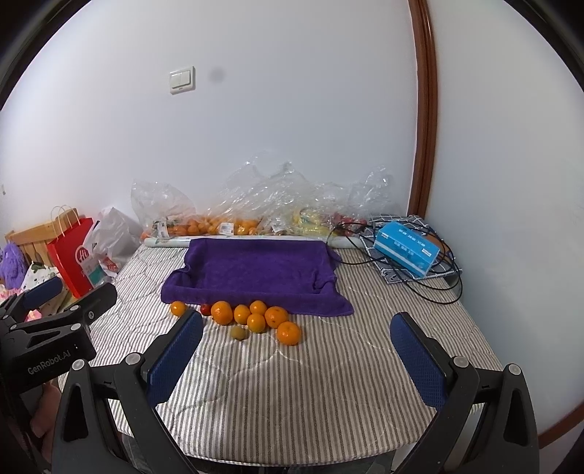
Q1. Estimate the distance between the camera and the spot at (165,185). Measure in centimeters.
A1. roughly 50.1 cm

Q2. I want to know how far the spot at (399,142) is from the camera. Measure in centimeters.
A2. roughly 64.4 cm

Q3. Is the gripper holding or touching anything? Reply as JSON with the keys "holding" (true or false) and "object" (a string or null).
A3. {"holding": false, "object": null}

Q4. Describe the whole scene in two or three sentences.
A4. A black two-fingered gripper reaches over a surface covered with a light striped cloth, where several round orange fruits lie in front of a folded purple cloth. Behind them are clear plastic bags, some with more orange fruit inside, and to the right are a blue box and a tangle of black cables. The walls are pale, with a switch on the far one and a strip of brown wood near the corner.

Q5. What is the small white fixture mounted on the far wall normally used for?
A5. It looks like a wall switch, which is normally used to turn lights on and off.

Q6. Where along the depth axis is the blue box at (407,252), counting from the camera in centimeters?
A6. roughly 48.3 cm

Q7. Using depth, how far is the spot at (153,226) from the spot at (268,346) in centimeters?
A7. roughly 51.1 cm

